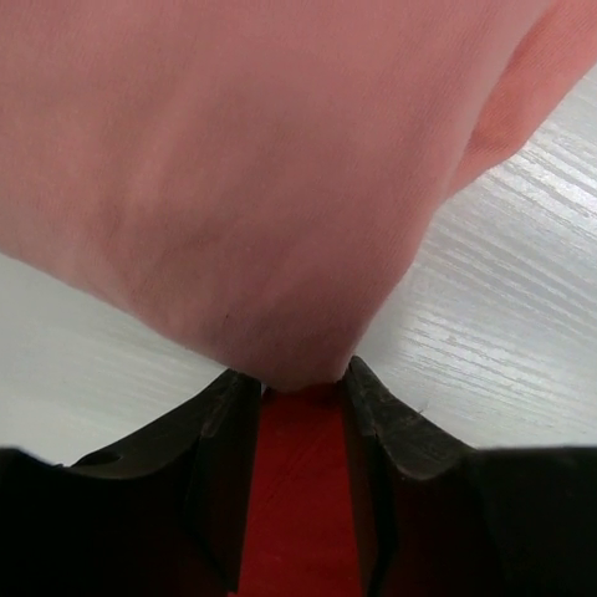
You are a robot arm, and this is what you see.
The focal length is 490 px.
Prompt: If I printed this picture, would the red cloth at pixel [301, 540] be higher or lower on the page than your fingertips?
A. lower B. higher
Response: A

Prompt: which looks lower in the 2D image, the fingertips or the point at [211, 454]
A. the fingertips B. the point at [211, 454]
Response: B

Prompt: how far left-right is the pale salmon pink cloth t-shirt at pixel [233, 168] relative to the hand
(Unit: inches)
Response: Left: 0.4 inches.

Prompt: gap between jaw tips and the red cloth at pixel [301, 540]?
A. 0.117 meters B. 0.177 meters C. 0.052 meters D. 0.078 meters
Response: D

